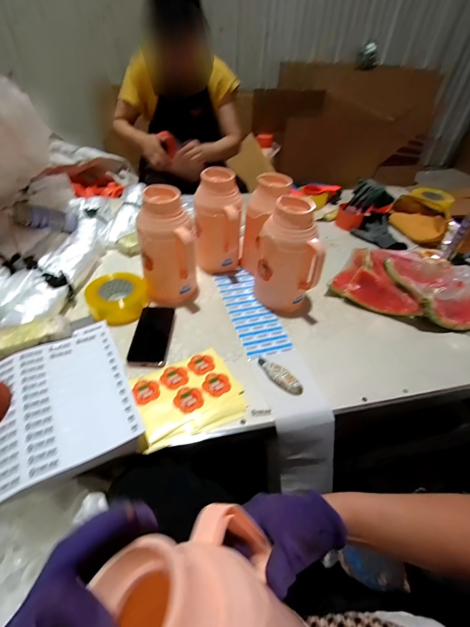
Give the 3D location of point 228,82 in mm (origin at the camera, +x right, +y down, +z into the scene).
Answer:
(-24, -902, 1173)

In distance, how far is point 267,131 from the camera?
178.6 centimetres

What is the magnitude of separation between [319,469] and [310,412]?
0.122 m

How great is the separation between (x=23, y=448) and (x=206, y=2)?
2813 mm

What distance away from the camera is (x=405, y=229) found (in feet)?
3.510

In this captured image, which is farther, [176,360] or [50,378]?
[176,360]

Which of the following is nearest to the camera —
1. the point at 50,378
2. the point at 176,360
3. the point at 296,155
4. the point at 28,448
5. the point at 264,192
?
the point at 28,448

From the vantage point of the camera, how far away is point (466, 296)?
696 millimetres

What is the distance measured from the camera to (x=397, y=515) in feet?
1.107

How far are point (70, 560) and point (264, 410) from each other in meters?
0.391

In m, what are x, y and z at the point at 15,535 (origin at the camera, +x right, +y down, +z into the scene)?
(-0.356, 0.360, 0.488)

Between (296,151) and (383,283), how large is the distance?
152.6cm

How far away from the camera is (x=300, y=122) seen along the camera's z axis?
5.909 ft

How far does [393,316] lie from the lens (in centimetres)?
74.9

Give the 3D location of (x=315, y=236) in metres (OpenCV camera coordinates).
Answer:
(0.176, -0.169, 0.658)

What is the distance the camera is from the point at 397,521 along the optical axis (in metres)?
0.334

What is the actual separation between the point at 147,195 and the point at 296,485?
667 mm

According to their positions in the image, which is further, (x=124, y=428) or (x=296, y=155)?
(x=296, y=155)

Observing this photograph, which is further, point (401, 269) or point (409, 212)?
point (409, 212)

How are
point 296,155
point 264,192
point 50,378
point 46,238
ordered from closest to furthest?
point 50,378 → point 264,192 → point 46,238 → point 296,155

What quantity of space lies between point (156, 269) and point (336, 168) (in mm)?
1684

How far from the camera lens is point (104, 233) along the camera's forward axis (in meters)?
0.901

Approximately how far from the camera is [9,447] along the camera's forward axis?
0.441 m
